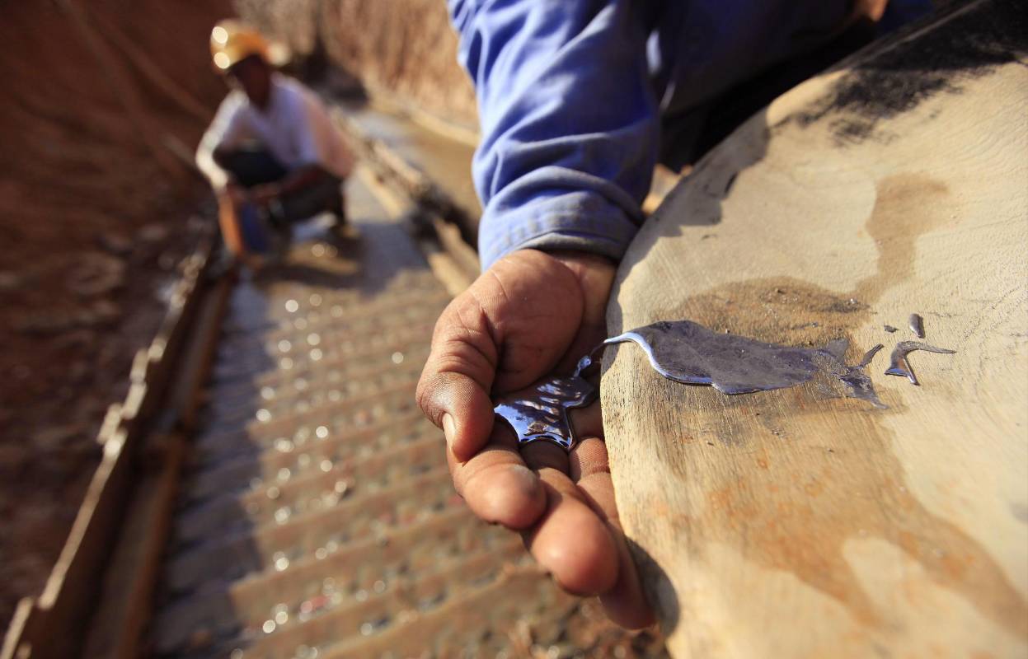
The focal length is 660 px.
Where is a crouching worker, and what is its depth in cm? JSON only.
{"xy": [269, 150], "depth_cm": 263.4}
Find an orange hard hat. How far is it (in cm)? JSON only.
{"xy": [241, 45], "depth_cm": 240.4}
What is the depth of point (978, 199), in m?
0.847
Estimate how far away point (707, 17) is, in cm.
103.3
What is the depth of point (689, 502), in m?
0.682
